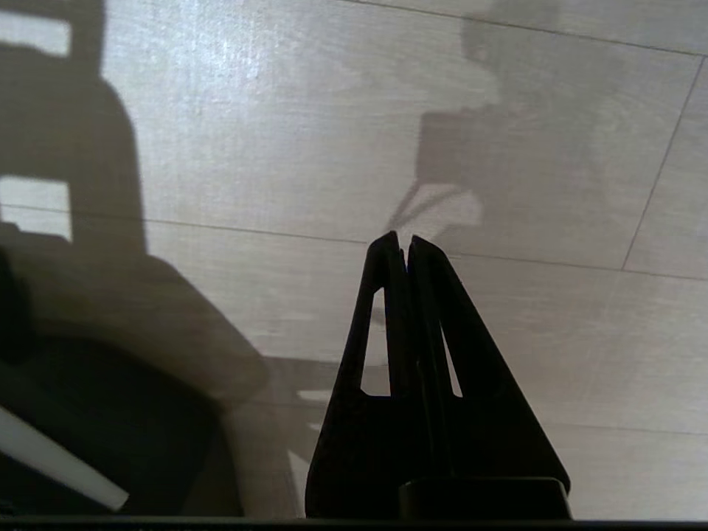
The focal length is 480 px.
### Depth of the spot at pixel column 619, row 392 from the viewer?
50.2 cm

### what is distance of the spot at pixel column 562, row 249 to the camera
43.8 cm

### What's farther from the viewpoint: the spot at pixel column 552, row 338 or the spot at pixel column 688, row 176?
the spot at pixel column 552, row 338

### Say which is nearer to the lens: the spot at pixel column 156, row 308 or the spot at pixel column 430, row 146.
the spot at pixel column 430, row 146

### Find the distance between the spot at pixel column 627, row 304 and the camera.
46.1 cm

